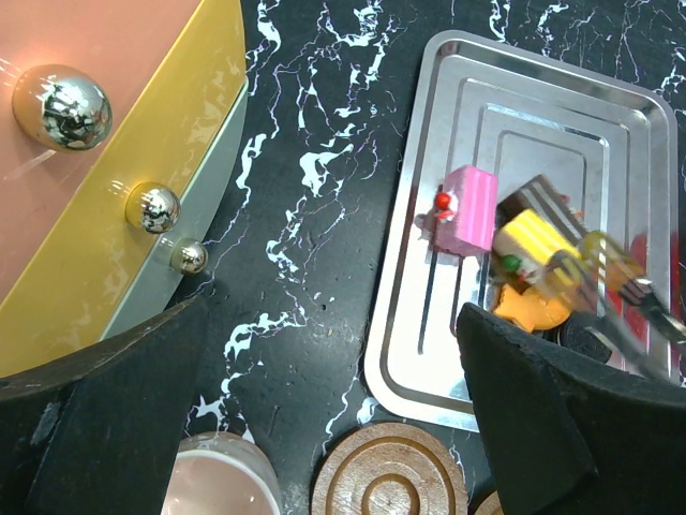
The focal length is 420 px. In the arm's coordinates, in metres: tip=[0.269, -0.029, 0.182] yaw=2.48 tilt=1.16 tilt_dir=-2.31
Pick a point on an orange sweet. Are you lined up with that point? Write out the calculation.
Orange sweet: at (531, 309)
Spot straight below the gripper: (297, 348)
Offset right in the picture: about 0.178 m
Offset up in the picture: about 0.031 m
Picture right, in the arm's axes = (cos(yaw), sin(yaw)) = (cos(2.48), sin(2.48)) = (-0.789, 0.614)
Picture up, in the arm's axes = (-sin(yaw), cos(yaw)) = (-0.614, -0.789)
Move = offset right * picture right + offset up * picture up = 0.178 * (-0.789, 0.614) + 0.031 * (-0.614, -0.789) = (-0.159, 0.085) m
New position = tip + move = (0.269, -0.029) + (-0.159, 0.085) = (0.110, 0.056) m
Distance to move = sqrt((-0.159)^2 + 0.085^2) = 0.180 m
Lined up (within 0.02 m)? 0.180 >= 0.02, so no
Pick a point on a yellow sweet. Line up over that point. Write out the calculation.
Yellow sweet: at (533, 238)
Spot straight below the gripper: (297, 348)
Offset right in the picture: about 0.175 m
Offset up in the picture: about 0.083 m
Picture right, in the arm's axes = (cos(yaw), sin(yaw)) = (cos(2.48), sin(2.48)) = (-0.789, 0.614)
Picture up, in the arm's axes = (-sin(yaw), cos(yaw)) = (-0.614, -0.789)
Move = offset right * picture right + offset up * picture up = 0.175 * (-0.789, 0.614) + 0.083 * (-0.614, -0.789) = (-0.189, 0.042) m
New position = tip + move = (0.269, -0.029) + (-0.189, 0.042) = (0.080, 0.013) m
Distance to move = sqrt((-0.189)^2 + 0.042^2) = 0.194 m
Lined up already (within 0.02 m)? 0.194 >= 0.02, so no
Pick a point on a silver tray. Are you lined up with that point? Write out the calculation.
Silver tray: at (402, 322)
Spot straight below the gripper: (297, 348)
Offset right in the picture: about 0.080 m
Offset up in the picture: about 0.022 m
Picture right, in the arm's axes = (cos(yaw), sin(yaw)) = (cos(2.48), sin(2.48)) = (-0.789, 0.614)
Picture up, in the arm's axes = (-sin(yaw), cos(yaw)) = (-0.614, -0.789)
Move = offset right * picture right + offset up * picture up = 0.080 * (-0.789, 0.614) + 0.022 * (-0.614, -0.789) = (-0.077, 0.032) m
New position = tip + move = (0.269, -0.029) + (-0.077, 0.032) = (0.192, 0.003) m
Distance to move = sqrt((-0.077)^2 + 0.032^2) = 0.083 m
Lined up (within 0.02 m)? 0.083 >= 0.02, so no
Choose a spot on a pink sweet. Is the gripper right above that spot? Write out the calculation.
Pink sweet: at (466, 209)
Spot straight below the gripper: (297, 348)
Offset right in the picture: about 0.122 m
Offset up in the picture: about 0.102 m
Picture right, in the arm's axes = (cos(yaw), sin(yaw)) = (cos(2.48), sin(2.48)) = (-0.789, 0.614)
Picture up, in the arm's axes = (-sin(yaw), cos(yaw)) = (-0.614, -0.789)
Move = offset right * picture right + offset up * picture up = 0.122 * (-0.789, 0.614) + 0.102 * (-0.614, -0.789) = (-0.159, -0.006) m
New position = tip + move = (0.269, -0.029) + (-0.159, -0.006) = (0.110, -0.035) m
Distance to move = sqrt((-0.159)^2 + (-0.006)^2) = 0.159 m
Lined up (within 0.02 m)? 0.159 >= 0.02, so no
